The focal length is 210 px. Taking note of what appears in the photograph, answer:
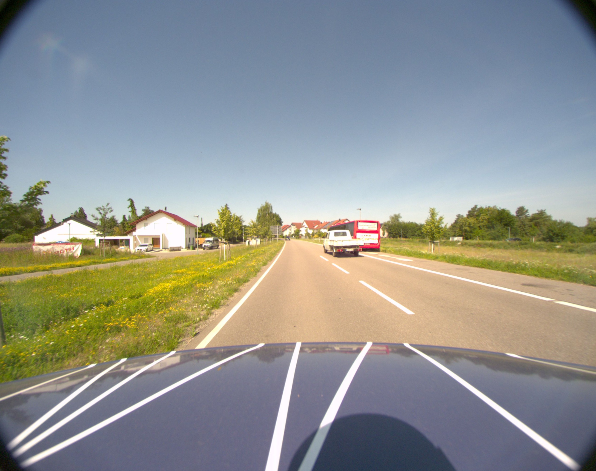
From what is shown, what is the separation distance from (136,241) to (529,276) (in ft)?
179

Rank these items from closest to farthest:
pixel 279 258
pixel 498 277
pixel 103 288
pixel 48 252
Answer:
pixel 498 277 → pixel 103 288 → pixel 279 258 → pixel 48 252

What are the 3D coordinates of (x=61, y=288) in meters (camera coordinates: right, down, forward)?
(-10.47, 2.24, 9.21)

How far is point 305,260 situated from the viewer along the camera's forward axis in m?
13.9

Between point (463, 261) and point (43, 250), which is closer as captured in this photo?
point (463, 261)

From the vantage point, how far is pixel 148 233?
42317 millimetres

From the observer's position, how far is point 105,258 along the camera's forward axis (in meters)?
20.7

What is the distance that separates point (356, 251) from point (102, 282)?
13.8 meters

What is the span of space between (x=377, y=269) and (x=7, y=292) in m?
15.3

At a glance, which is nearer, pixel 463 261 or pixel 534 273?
pixel 534 273

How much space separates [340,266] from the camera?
36.6 ft

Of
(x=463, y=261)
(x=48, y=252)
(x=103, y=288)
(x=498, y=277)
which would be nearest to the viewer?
(x=498, y=277)

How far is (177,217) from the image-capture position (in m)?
48.0

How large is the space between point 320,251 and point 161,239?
37153 mm

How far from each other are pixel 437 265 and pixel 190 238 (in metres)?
50.7

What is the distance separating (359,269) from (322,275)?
8.05 feet

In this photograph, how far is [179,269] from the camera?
14.7 m

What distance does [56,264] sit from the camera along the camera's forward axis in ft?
59.2

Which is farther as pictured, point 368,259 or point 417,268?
point 368,259

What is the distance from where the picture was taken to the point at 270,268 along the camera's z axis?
436 inches

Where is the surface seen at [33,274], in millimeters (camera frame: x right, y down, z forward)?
(-16822, 2325, 13258)

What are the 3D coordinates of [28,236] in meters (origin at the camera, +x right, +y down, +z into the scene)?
(-69.41, -0.44, 53.62)

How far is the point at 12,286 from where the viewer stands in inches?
339
